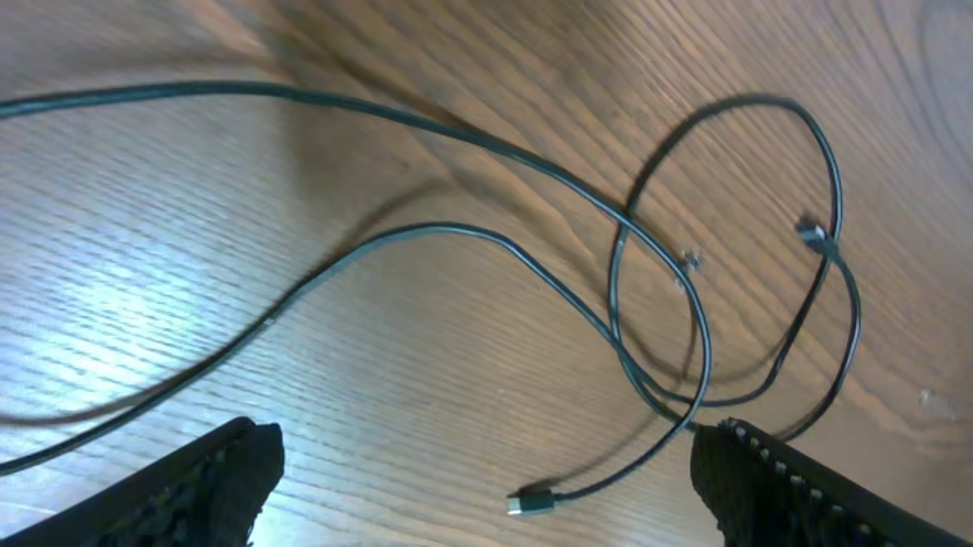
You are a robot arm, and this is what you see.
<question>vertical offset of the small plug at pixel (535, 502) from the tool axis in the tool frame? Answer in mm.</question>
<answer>177 millimetres down</answer>
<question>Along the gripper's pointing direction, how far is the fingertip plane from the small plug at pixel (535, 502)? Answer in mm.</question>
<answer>131 millimetres</answer>
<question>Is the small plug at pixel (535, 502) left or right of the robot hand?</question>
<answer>Right</answer>
